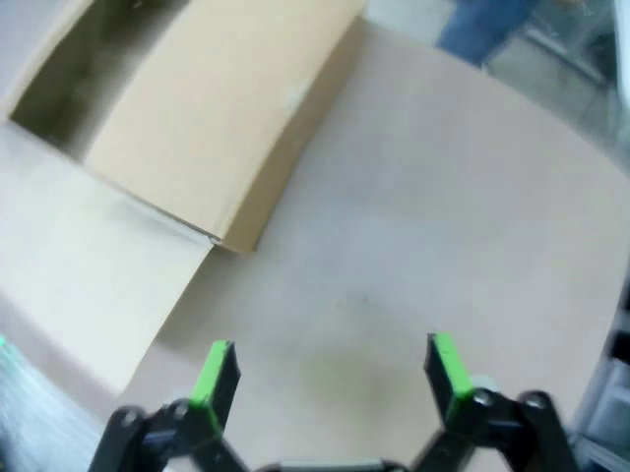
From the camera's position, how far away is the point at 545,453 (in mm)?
66

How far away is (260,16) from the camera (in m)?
0.254

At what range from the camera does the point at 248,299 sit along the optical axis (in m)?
0.359

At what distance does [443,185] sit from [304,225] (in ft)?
0.500

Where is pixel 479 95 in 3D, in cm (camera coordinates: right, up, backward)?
(19.4, 17.7, -36.5)

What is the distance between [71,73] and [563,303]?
26.90 inches

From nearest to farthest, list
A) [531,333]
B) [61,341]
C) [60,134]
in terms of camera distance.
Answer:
[61,341] < [531,333] < [60,134]

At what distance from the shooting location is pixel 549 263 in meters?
0.338

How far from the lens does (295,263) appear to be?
14.12 inches

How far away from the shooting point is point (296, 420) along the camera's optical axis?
342 mm

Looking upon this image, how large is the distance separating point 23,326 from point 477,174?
63.1 cm

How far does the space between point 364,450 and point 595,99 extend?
1750 millimetres

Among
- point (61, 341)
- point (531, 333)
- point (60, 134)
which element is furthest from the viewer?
point (60, 134)

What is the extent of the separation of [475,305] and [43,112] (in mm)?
580

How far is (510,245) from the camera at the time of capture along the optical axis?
1.127 feet

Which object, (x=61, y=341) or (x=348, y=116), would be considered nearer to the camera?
(x=61, y=341)

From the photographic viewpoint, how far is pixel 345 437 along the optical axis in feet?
1.104

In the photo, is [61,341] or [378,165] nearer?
[61,341]

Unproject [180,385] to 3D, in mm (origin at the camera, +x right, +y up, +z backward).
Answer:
(-151, -157, -356)

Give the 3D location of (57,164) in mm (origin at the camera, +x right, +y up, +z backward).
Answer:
(-254, 79, -278)

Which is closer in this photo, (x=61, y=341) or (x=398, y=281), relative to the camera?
(x=61, y=341)

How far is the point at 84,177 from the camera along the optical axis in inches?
10.81

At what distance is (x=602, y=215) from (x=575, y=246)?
0.066 m
